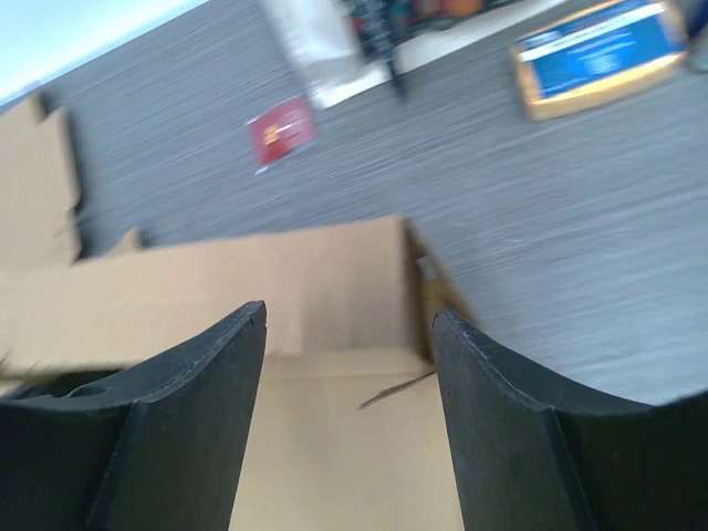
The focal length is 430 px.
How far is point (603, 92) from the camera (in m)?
0.334
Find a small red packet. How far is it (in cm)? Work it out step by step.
Location: (279, 132)
Opposite edges: (254, 147), (311, 114)
Apparent size = √((311 - 254)² + (147 - 114)²) = 66 px
Real size ≈ 7.1 cm
Distance = focal length × real size / apparent size = 430 × 7.1 / 66 = 46.3 cm
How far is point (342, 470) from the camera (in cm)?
35.7
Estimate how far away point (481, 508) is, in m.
0.093
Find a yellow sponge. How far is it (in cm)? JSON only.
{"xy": [617, 47], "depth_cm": 32.9}
